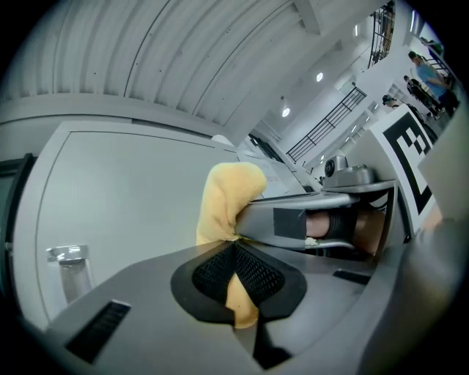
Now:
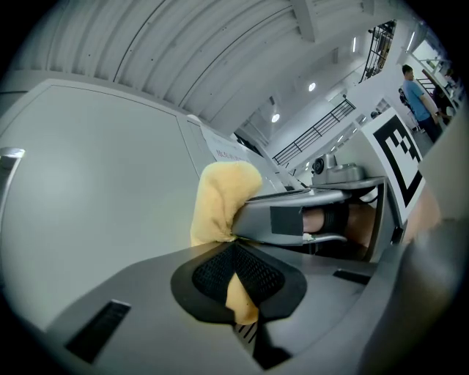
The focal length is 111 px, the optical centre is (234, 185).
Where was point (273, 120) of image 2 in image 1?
[284, 114]
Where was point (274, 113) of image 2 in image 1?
[284, 108]
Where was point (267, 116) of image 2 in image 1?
[277, 111]
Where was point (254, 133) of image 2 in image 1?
[265, 129]
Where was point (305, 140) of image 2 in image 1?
[319, 132]
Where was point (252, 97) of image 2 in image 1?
[264, 98]
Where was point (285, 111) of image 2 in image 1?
[295, 104]
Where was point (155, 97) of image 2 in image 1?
[168, 108]
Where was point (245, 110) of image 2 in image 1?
[258, 112]
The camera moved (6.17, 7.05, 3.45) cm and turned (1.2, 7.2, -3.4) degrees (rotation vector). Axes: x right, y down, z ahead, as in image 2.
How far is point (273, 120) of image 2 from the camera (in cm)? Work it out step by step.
In image 1: (284, 114)
Lens distortion: too large to triangulate
Depth by eye ≈ 527.4 cm
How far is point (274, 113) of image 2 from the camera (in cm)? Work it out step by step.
In image 1: (284, 108)
Lens distortion: too large to triangulate
Depth by eye ≈ 488.4 cm
